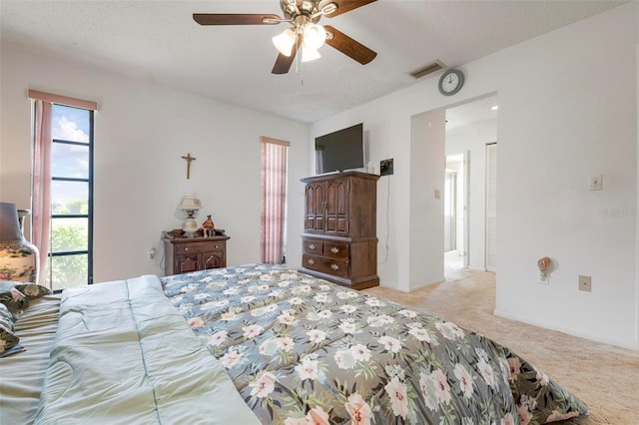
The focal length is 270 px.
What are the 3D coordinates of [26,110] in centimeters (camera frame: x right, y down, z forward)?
(-297, -104, 273)

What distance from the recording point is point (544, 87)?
245cm

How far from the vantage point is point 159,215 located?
3.46m

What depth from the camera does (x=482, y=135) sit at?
483 centimetres

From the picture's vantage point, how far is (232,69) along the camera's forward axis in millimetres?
3049

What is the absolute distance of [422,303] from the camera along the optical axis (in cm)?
302

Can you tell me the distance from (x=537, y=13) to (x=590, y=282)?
2.25 metres

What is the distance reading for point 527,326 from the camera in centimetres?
245

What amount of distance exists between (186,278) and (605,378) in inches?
109

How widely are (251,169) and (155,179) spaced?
1317 mm

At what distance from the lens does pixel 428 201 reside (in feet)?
12.3

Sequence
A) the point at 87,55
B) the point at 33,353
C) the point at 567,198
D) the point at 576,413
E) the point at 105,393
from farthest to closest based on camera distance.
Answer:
the point at 87,55 → the point at 567,198 → the point at 576,413 → the point at 33,353 → the point at 105,393

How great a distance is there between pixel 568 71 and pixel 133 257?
485 centimetres

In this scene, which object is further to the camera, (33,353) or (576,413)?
(576,413)

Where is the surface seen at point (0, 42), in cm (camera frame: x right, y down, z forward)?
(-308, -164, 260)

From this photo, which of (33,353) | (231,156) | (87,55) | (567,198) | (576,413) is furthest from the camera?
(231,156)

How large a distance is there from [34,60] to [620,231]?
5.57 meters

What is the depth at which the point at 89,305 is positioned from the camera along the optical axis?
1263 mm

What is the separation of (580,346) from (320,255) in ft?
9.08

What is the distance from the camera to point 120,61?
2.90 metres

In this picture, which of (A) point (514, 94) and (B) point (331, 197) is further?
(B) point (331, 197)

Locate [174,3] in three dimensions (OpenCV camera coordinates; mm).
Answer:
(-1134, -1632, 2104)

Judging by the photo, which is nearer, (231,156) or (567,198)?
(567,198)
